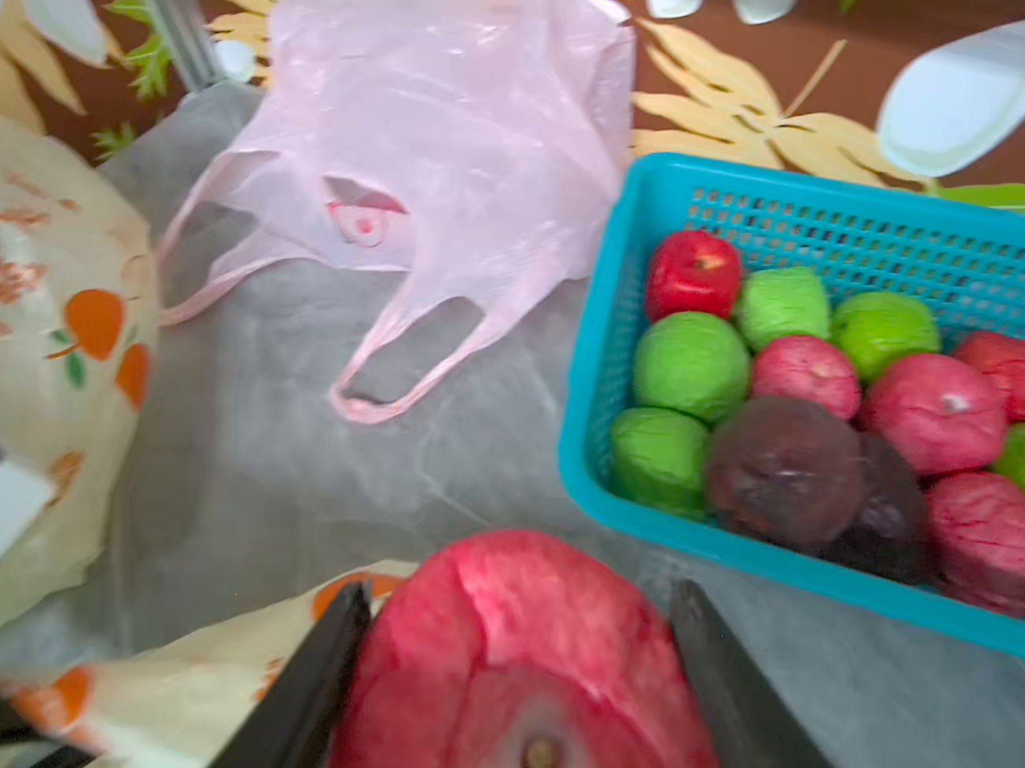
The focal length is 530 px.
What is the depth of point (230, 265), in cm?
45.4
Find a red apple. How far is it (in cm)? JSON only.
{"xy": [696, 263], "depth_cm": 38.1}
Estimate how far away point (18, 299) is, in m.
0.302
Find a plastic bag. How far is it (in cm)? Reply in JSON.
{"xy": [429, 152], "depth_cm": 40.6}
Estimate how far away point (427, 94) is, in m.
0.409
